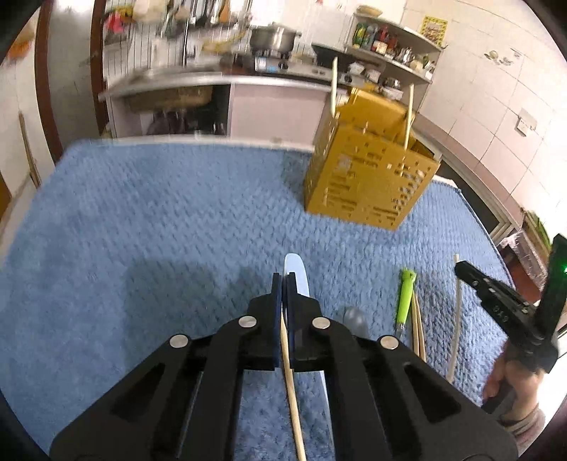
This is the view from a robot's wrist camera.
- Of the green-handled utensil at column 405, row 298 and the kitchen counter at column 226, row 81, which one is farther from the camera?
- The kitchen counter is farther.
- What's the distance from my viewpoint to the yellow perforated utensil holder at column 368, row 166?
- The camera is 23.8 cm from the yellow perforated utensil holder at column 368, row 166.
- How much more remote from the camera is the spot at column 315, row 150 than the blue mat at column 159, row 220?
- 6.0 cm more distance.
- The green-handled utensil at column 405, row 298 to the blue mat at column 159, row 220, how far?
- ~31.4 cm
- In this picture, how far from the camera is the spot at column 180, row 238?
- 22.8 cm or so.
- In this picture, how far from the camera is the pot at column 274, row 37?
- 81.6 cm.
